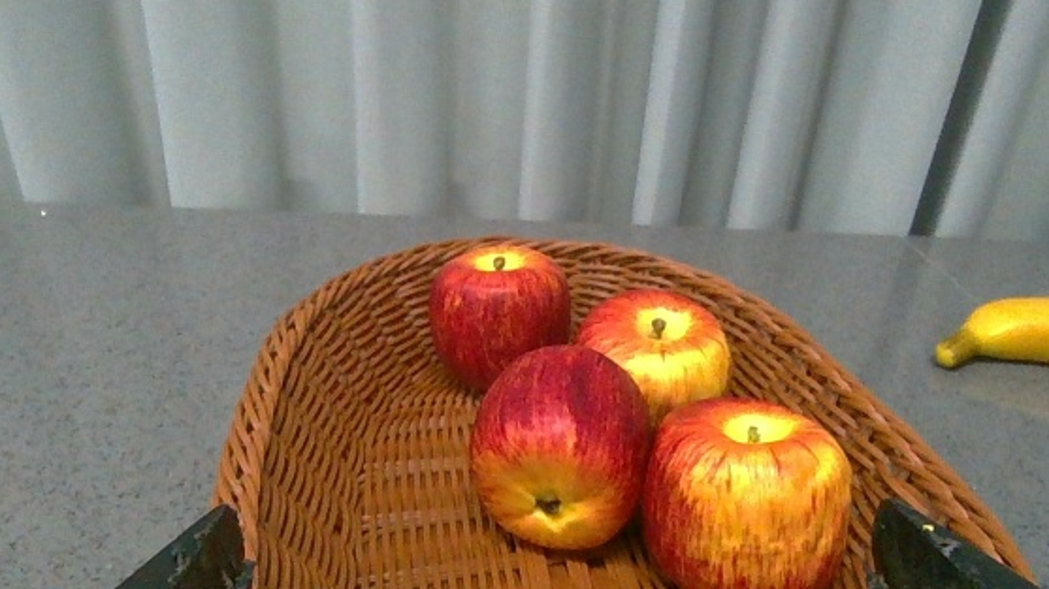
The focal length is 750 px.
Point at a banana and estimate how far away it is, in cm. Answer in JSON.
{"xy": [1034, 330], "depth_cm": 43.9}
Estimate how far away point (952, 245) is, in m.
0.626
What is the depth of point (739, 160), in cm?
64.2
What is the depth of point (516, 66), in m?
0.609
